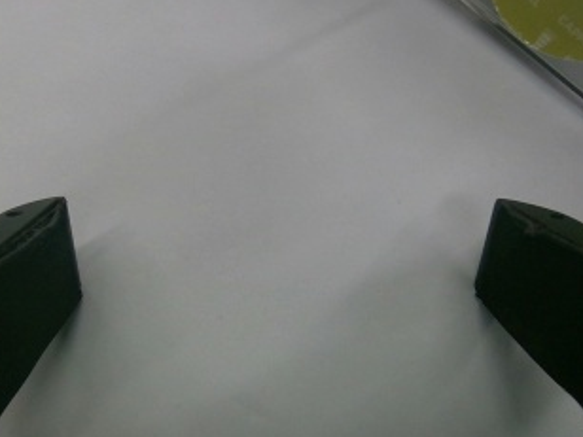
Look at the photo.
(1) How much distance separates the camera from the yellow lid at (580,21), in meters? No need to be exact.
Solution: 0.11 m
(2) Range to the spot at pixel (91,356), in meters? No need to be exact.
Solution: 0.09 m
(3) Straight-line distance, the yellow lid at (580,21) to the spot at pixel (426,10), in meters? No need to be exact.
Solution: 0.04 m
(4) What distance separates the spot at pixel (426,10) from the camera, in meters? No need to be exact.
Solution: 0.14 m
